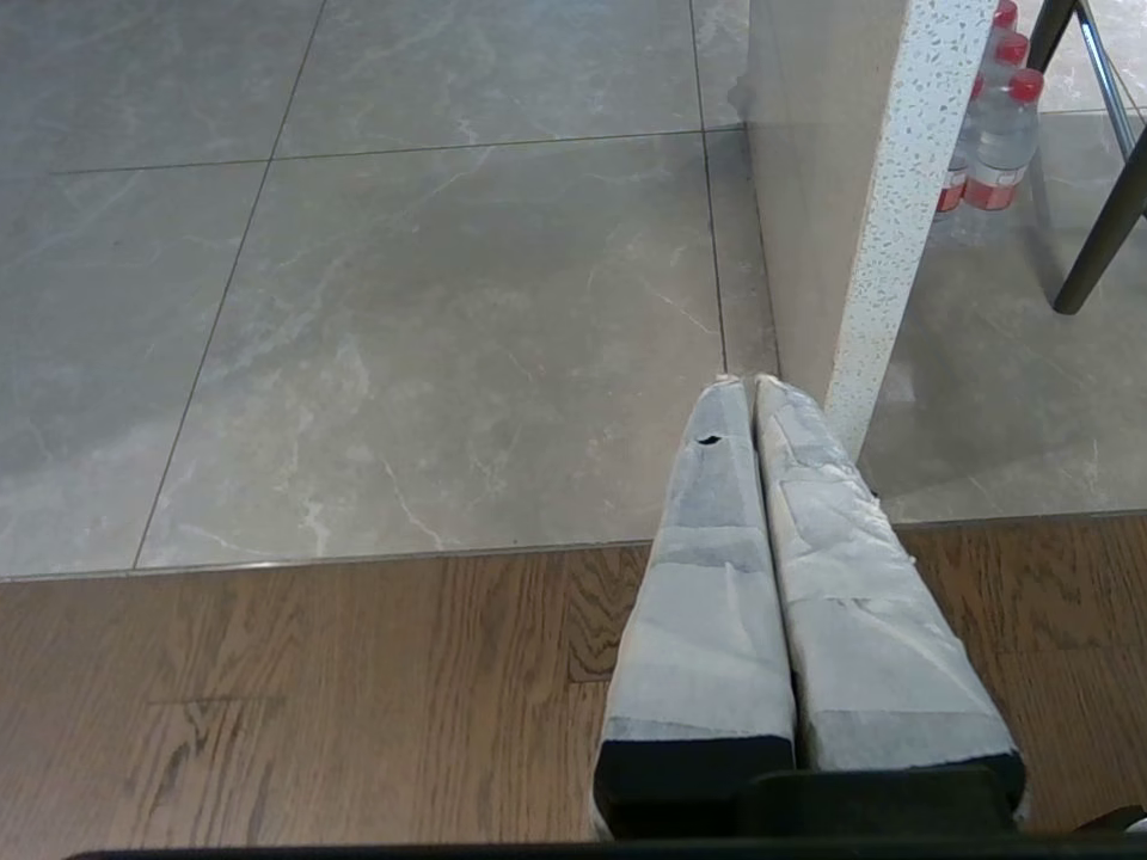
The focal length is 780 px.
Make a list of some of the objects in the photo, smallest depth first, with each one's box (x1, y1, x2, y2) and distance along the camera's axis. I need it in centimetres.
- clear plastic bottle: [980, 31, 1029, 82], 83.7 cm
- clear plastic bottle: [964, 69, 1044, 210], 84.6 cm
- clear plastic bottle: [936, 73, 983, 217], 89.5 cm

